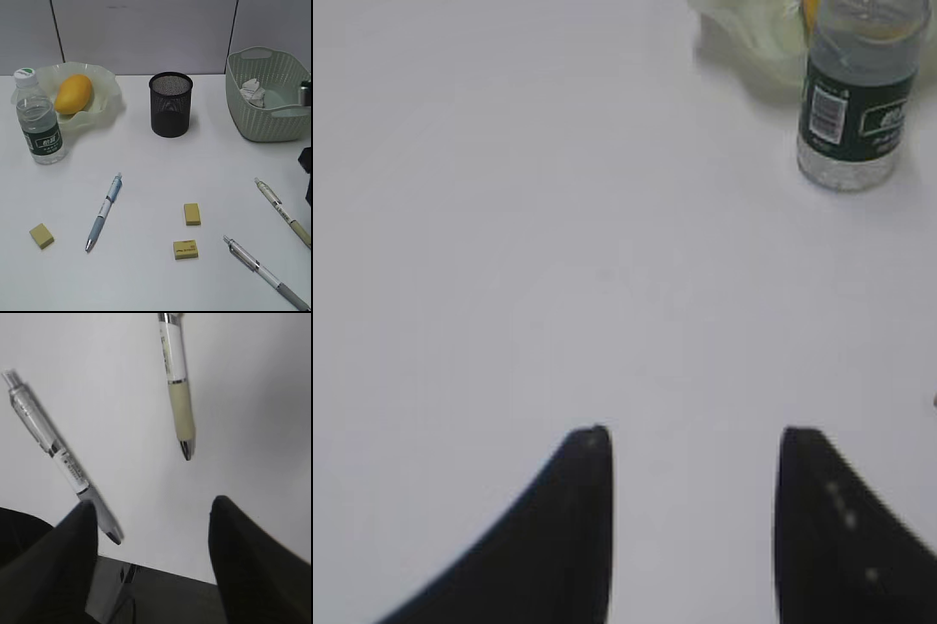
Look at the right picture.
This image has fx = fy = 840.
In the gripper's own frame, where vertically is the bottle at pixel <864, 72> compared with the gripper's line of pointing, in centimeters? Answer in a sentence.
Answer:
Measured in the wrist cam image, the bottle at pixel <864, 72>'s vertical distance from the end effector's aim line is 1.3 centimetres up.
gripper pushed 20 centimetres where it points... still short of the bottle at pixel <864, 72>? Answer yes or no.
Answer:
Yes.
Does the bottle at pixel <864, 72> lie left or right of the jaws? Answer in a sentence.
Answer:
Measured against the claw, the bottle at pixel <864, 72> lies right.
